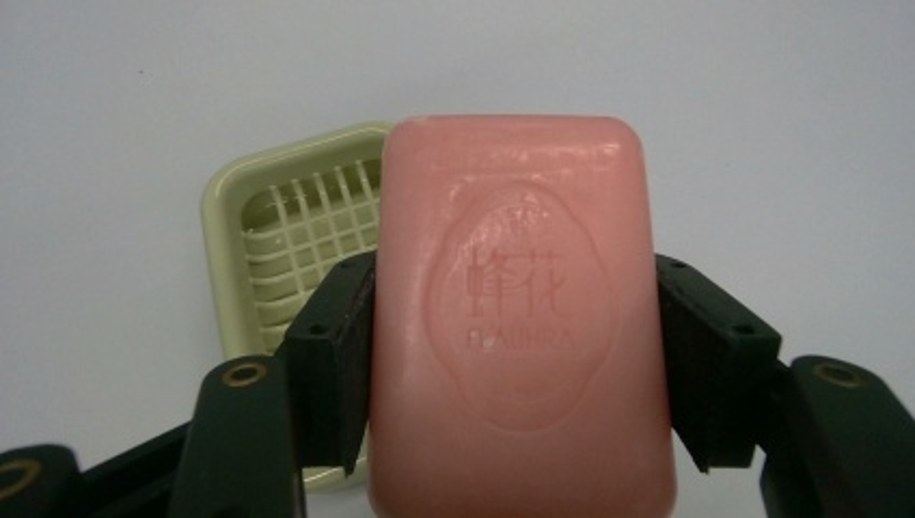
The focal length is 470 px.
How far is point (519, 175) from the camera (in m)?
0.083
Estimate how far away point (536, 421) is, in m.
0.076
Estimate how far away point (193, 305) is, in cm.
18.7
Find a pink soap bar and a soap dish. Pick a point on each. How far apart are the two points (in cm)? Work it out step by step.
Pink soap bar: pixel (519, 421), depth: about 7.6 cm
Soap dish: pixel (290, 199), depth: about 18.6 cm
Gap across the image: about 9.1 cm
Depth gap = 18.6 - 7.6 = 11.0 cm
Distance = sqrt(gap across the image^2 + depth gap^2) = sqrt(9.1^2 + 11.0^2) = 14.3 cm
